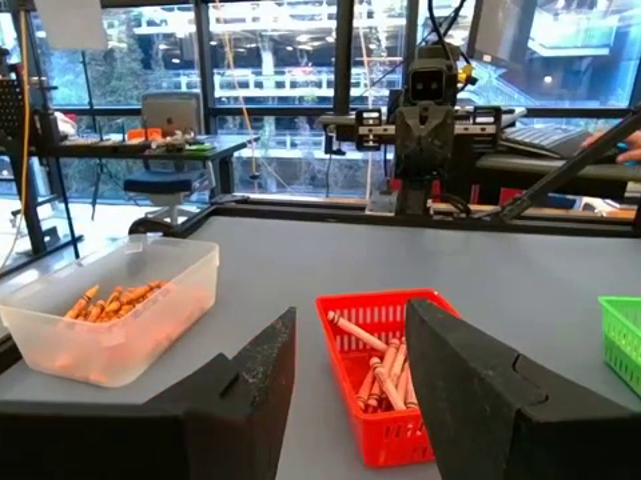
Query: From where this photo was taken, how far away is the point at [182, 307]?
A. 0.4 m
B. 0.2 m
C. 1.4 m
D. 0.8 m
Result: A.
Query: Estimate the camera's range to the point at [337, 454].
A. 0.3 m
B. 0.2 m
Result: A.
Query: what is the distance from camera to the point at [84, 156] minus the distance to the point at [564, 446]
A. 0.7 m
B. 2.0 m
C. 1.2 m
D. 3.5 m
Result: B.
